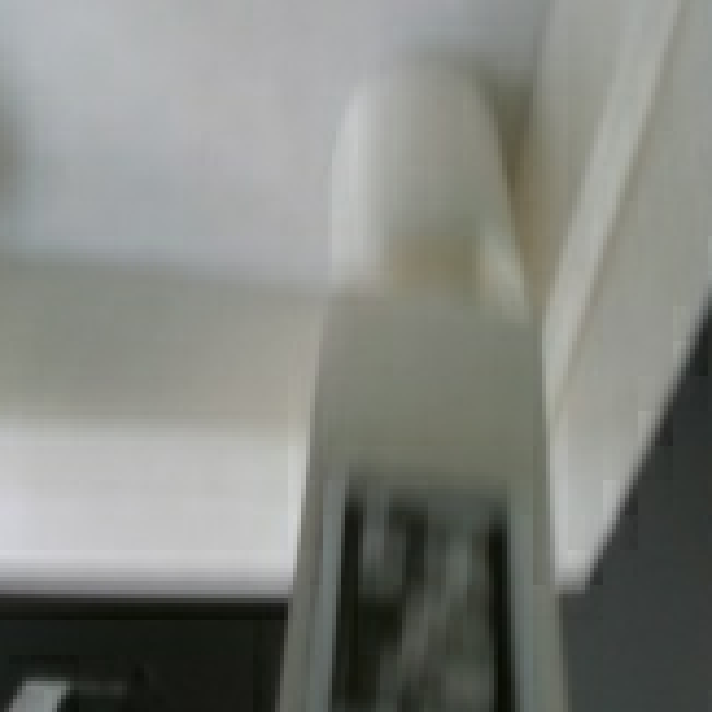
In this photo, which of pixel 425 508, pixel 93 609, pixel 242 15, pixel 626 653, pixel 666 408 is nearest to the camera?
pixel 425 508

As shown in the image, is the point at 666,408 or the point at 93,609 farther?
the point at 93,609

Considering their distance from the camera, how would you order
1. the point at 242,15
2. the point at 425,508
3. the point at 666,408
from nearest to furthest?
the point at 425,508, the point at 242,15, the point at 666,408

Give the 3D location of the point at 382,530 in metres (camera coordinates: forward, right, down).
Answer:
(0.084, 0.003, 0.012)

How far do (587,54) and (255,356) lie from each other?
0.065 metres

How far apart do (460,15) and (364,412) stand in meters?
0.050

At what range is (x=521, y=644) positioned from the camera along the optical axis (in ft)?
0.251

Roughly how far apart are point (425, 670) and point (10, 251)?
98 mm

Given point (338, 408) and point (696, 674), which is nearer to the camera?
point (338, 408)

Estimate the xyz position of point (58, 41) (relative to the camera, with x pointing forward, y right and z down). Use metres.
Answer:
(0.119, -0.049, -0.030)

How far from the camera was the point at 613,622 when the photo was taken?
21.9 centimetres

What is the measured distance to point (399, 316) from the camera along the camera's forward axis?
0.313ft

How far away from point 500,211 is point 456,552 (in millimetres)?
42

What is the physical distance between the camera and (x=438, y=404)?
90mm

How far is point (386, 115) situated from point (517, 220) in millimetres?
30

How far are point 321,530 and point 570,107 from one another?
58mm

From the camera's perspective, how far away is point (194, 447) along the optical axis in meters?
0.126

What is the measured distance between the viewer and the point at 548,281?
4.59 inches

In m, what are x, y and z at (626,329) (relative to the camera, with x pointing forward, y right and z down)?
(0.119, 0.048, -0.003)

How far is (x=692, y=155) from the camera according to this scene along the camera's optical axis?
0.102 metres

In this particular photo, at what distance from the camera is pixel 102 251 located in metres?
0.138

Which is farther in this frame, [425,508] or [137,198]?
[137,198]

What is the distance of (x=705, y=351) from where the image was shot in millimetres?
165
